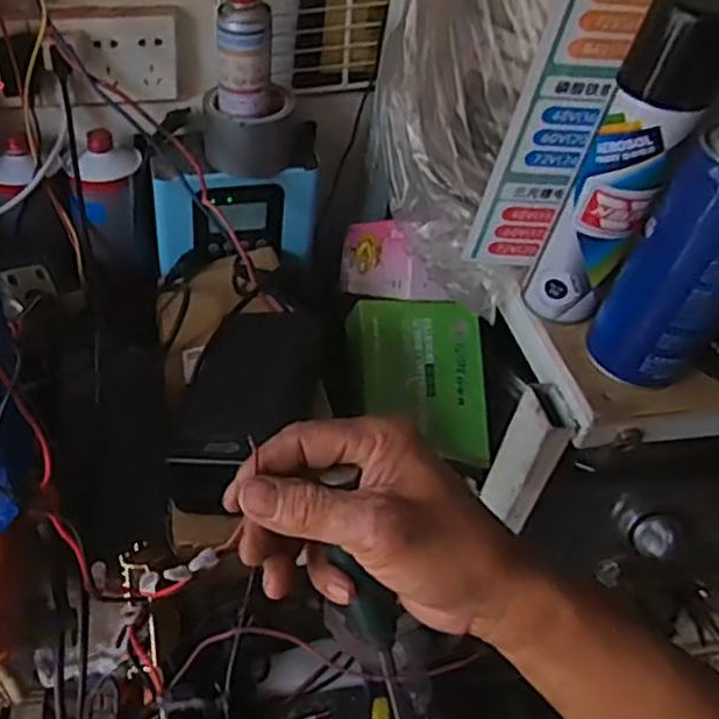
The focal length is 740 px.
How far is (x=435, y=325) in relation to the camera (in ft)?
2.45

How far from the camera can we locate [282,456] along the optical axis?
35.8 cm

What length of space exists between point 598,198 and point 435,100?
16.1 cm

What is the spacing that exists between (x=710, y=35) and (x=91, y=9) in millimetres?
554

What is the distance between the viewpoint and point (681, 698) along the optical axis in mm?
360

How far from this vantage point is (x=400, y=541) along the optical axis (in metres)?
0.33

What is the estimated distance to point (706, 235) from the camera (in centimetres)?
45.1

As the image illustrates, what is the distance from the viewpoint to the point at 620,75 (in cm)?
47.3

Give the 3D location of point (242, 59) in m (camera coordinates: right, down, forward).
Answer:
(-0.119, -0.282, 0.699)

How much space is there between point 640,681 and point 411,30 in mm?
490

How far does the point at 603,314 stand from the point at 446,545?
255 millimetres

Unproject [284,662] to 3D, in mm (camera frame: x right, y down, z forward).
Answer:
(-79, 288, 693)

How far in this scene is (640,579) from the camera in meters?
0.82

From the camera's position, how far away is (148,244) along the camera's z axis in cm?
81.7

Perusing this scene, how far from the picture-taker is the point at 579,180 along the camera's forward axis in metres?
0.50

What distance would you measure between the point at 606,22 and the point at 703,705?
360 mm

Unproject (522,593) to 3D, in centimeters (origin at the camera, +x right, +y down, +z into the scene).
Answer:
(6.7, 10.5, 34.7)
